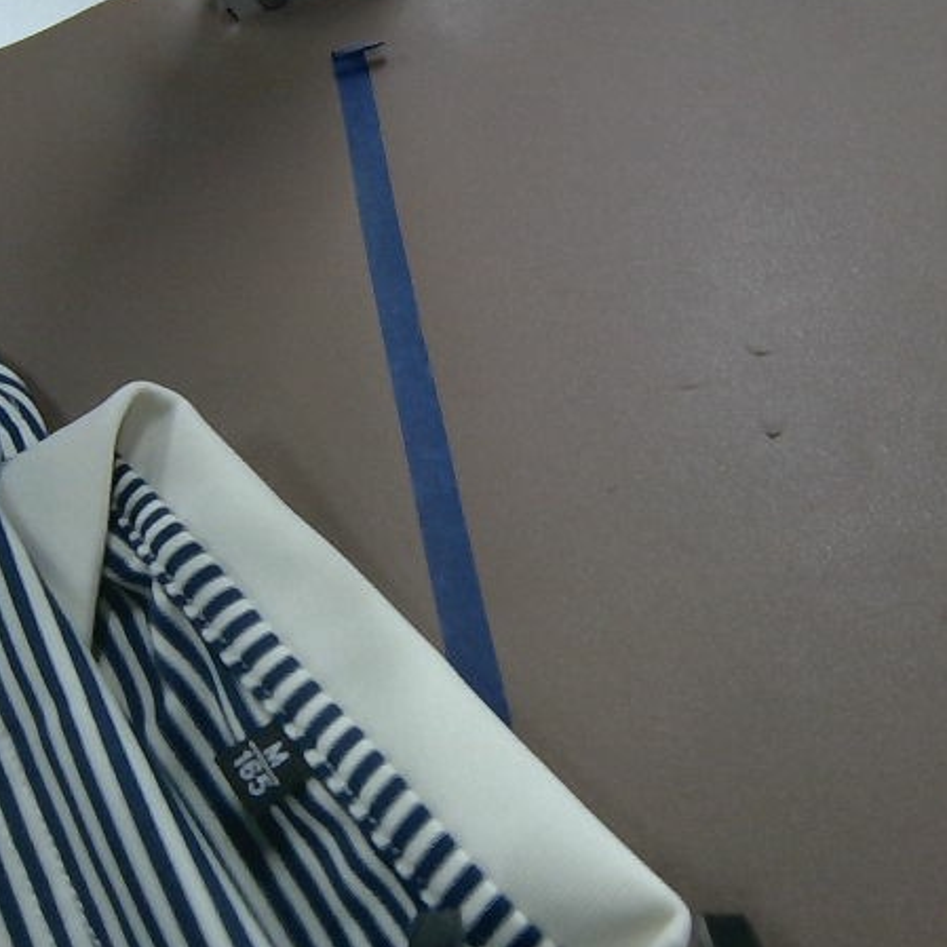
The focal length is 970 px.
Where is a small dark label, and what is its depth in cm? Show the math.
Location: (264, 766)
Edges: (235, 788), (296, 750)
Size in the image = √((296 − 235)² + (788 − 750)²) = 72 px
True size ≈ 1.3 cm
Distance = focal length × true size ÷ size in the image = 970 × 1.3 ÷ 72 = 17.5 cm
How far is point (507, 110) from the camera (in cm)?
27.3
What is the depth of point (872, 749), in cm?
17.6
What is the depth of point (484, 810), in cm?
17.2
